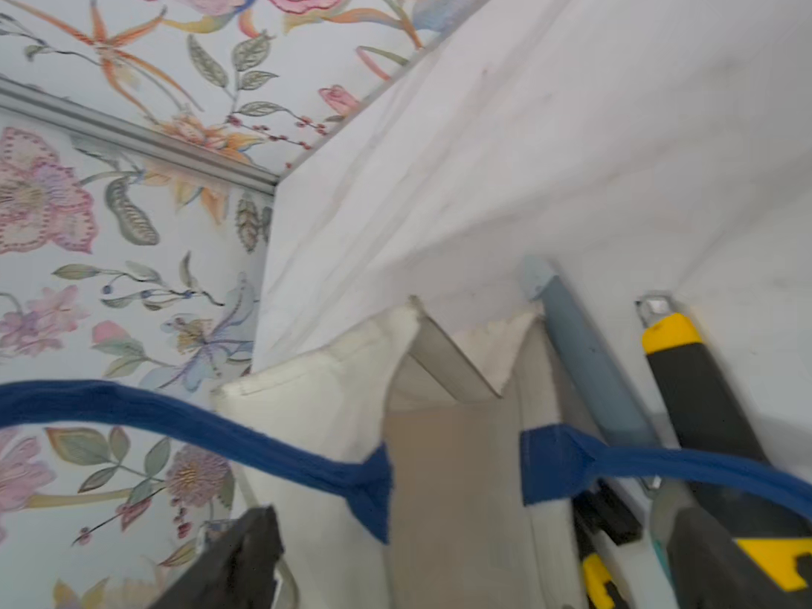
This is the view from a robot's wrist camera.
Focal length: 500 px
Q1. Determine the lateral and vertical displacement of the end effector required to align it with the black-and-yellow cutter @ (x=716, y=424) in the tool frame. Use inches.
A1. The gripper should go 4.6 in right and 3.5 in down.

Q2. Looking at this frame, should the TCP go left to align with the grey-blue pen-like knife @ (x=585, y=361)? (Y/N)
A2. N

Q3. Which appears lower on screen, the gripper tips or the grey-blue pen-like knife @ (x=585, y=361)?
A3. In the image, the gripper tips appear lower than the grey-blue pen-like knife @ (x=585, y=361).

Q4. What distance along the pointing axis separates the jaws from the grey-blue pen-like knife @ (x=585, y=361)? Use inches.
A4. About 7.3 in, forward only.

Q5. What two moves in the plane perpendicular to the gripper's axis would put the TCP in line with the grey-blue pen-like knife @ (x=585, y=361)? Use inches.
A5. Go 2.7 in right and 4.0 in down.

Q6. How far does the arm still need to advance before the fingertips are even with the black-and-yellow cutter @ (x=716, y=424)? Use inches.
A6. Approx. 4.8 in.

